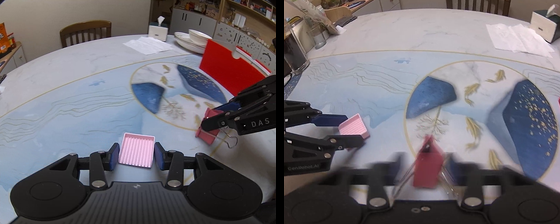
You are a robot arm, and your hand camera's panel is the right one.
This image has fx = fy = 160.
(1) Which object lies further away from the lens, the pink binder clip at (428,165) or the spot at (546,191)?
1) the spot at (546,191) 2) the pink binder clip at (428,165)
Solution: 2
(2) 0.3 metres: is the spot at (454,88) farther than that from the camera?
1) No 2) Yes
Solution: 1
